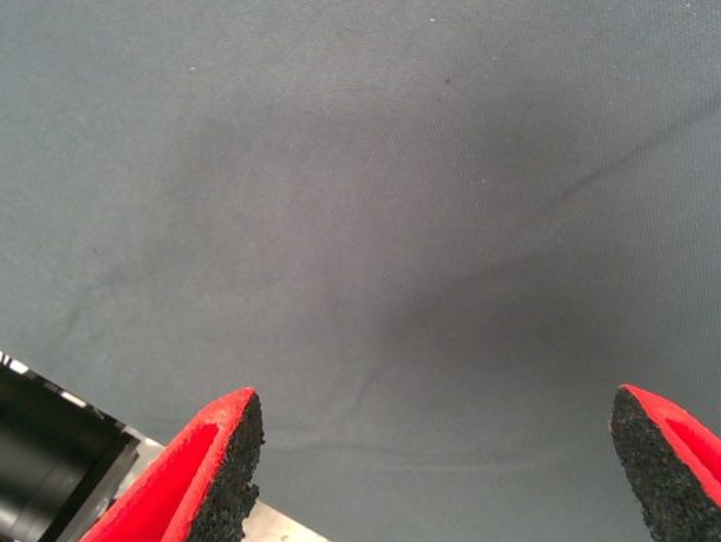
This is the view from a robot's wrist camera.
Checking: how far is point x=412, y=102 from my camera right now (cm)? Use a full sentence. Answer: In camera coordinates, point x=412, y=102 has a depth of 17.4 cm.
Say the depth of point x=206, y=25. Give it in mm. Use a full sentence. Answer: The estimated depth of point x=206, y=25 from the camera is 174 mm.
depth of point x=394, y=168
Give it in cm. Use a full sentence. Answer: The range from the camera to point x=394, y=168 is 18.4 cm.
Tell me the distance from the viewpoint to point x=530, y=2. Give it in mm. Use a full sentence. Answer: From the lens, point x=530, y=2 is about 157 mm away.
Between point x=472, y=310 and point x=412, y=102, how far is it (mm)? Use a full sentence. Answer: Measured point to point, point x=412, y=102 and point x=472, y=310 are 80 mm apart.
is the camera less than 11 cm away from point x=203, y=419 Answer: yes
